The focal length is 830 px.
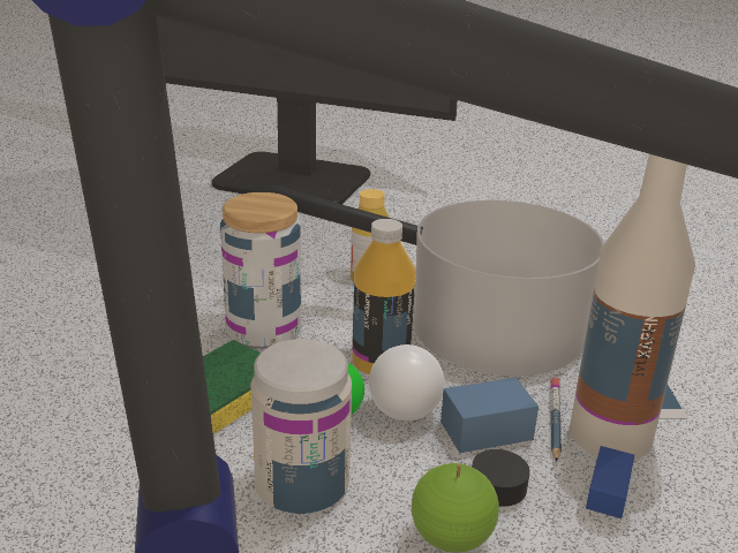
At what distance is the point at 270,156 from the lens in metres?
1.405

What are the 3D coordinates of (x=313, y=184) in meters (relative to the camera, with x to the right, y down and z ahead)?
(-0.087, -0.143, 1.294)

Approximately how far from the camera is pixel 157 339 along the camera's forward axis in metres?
0.388

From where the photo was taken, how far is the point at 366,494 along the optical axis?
27.46 inches

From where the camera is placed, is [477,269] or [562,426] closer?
[562,426]

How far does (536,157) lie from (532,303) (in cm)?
70.8

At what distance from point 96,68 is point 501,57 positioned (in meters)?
0.167

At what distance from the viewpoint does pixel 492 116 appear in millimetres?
1684

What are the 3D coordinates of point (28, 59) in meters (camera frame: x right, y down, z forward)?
(-0.814, -0.519, 1.987)

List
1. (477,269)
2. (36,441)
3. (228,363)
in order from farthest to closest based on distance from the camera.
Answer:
(477,269), (228,363), (36,441)

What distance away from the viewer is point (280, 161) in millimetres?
1333

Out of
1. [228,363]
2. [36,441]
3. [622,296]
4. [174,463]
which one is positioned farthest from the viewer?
[228,363]

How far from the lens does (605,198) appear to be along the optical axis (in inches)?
51.48

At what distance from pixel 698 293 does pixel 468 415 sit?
0.453 metres

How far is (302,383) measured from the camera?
24.52 inches

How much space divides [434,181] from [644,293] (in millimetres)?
712

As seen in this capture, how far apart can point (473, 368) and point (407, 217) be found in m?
0.399

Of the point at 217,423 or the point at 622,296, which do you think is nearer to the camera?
the point at 622,296

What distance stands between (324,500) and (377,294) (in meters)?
0.220

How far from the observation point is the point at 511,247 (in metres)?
1.003

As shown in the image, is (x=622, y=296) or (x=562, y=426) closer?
(x=622, y=296)

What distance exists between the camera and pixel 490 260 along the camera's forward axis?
101.4 centimetres

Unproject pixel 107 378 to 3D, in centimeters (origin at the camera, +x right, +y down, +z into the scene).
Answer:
(-26.2, 10.2, 83.5)
